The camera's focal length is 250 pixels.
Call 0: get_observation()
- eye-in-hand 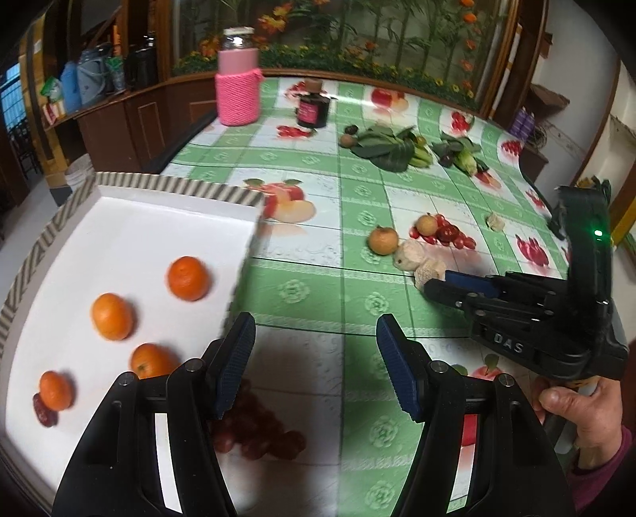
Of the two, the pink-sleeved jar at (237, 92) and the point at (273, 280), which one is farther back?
Of the pink-sleeved jar at (237, 92) and the point at (273, 280), the more distant from the viewpoint is the pink-sleeved jar at (237, 92).
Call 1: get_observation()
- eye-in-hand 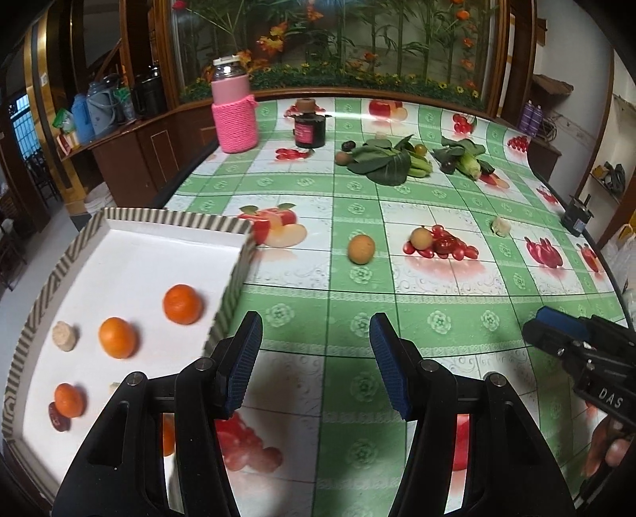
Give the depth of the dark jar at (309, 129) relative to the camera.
Measured from the camera, the dark jar at (309, 129) is 38.6 cm away.
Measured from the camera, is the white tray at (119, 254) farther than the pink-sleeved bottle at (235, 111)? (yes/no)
No
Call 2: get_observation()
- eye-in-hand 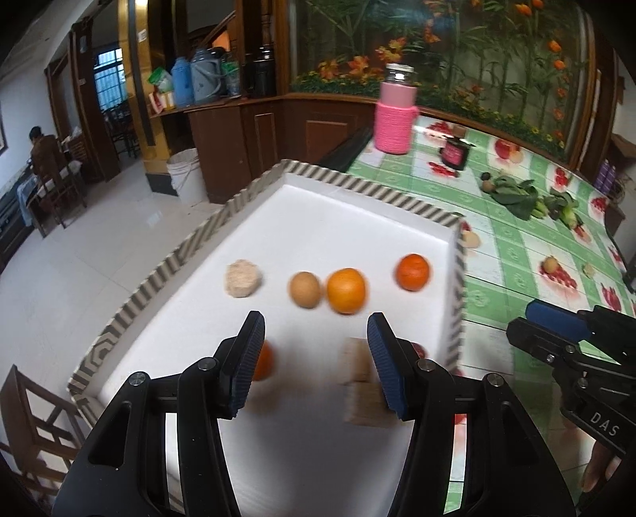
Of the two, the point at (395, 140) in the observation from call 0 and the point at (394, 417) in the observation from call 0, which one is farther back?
Ranking the point at (395, 140) in the observation from call 0 and the point at (394, 417) in the observation from call 0 by depth, the farther comes out as the point at (395, 140) in the observation from call 0.
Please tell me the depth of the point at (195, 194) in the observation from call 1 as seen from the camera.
The point at (195, 194) in the observation from call 1 appears at a camera distance of 32.0 cm.
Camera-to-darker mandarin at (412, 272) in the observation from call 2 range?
Measured from the camera, the darker mandarin at (412, 272) in the observation from call 2 is 19.5 cm away.
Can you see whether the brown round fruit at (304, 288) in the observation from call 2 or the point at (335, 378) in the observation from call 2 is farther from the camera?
Ranking the brown round fruit at (304, 288) in the observation from call 2 and the point at (335, 378) in the observation from call 2 by depth, the farther comes out as the brown round fruit at (304, 288) in the observation from call 2.
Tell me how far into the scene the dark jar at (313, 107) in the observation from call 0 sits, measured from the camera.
From the lens, the dark jar at (313, 107) in the observation from call 0 is about 36.4 cm away.
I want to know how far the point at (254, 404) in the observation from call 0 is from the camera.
From where the picture was taken, the point at (254, 404) in the observation from call 0 is about 13.3 cm away.
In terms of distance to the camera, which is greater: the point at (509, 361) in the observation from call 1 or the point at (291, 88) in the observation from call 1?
Comparing the point at (291, 88) in the observation from call 1 and the point at (509, 361) in the observation from call 1, the more distant object is the point at (291, 88) in the observation from call 1.
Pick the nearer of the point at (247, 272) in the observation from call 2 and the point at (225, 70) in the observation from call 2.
Of the two, the point at (247, 272) in the observation from call 2 and the point at (225, 70) in the observation from call 2, the one nearest the camera is the point at (247, 272) in the observation from call 2.
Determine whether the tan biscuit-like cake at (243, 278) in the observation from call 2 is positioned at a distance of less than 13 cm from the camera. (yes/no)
No
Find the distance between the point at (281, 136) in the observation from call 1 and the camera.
The point at (281, 136) in the observation from call 1 is at a depth of 46.3 cm.
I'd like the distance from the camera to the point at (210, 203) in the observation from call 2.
The camera sees the point at (210, 203) in the observation from call 2 at a depth of 168.1 cm.
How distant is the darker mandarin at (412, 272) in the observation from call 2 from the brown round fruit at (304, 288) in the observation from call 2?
distance from the brown round fruit at (304, 288) in the observation from call 2 to the darker mandarin at (412, 272) in the observation from call 2 is roughly 9.2 cm
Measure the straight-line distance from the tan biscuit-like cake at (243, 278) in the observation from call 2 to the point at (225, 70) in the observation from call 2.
Going straight from the tan biscuit-like cake at (243, 278) in the observation from call 2 to the point at (225, 70) in the observation from call 2 covers 152.7 cm.
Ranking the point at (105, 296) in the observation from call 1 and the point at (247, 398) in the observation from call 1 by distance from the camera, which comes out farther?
Between the point at (105, 296) in the observation from call 1 and the point at (247, 398) in the observation from call 1, the greater distance from the camera belongs to the point at (105, 296) in the observation from call 1.
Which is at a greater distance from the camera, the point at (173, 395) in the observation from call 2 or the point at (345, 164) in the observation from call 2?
Given the point at (173, 395) in the observation from call 2 and the point at (345, 164) in the observation from call 2, the farther one from the lens is the point at (345, 164) in the observation from call 2.
